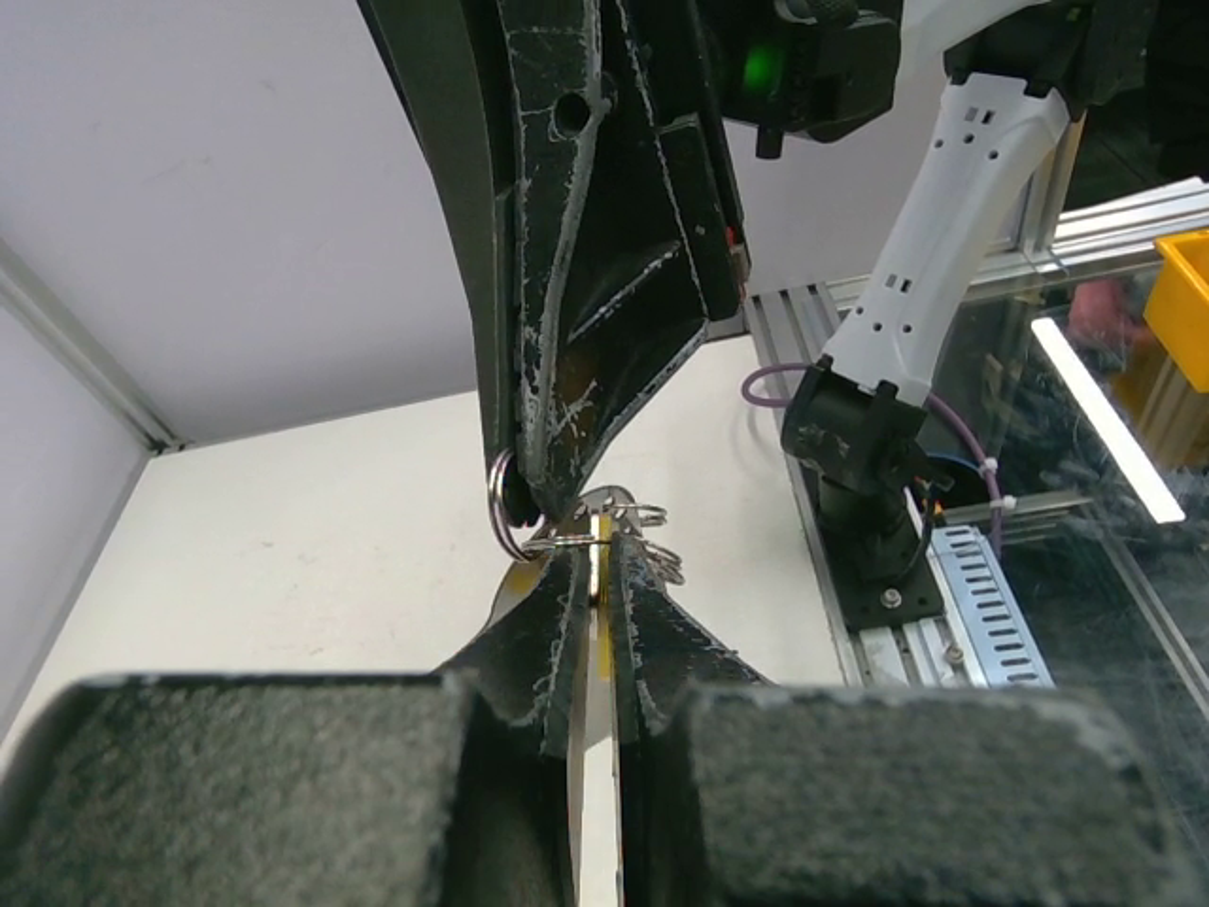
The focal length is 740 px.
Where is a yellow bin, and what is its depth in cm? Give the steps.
Location: (1177, 310)
Edge pixels: (1176, 235), (1176, 363)
Apparent size = 363 - 235 = 128 px
Actual size ≈ 10.4 cm
Depth = focal length × actual size / apparent size = 740 × 10.4 / 128 = 60.1 cm
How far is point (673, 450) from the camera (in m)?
0.678
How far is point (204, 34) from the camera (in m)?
0.573
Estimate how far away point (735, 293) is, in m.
0.190
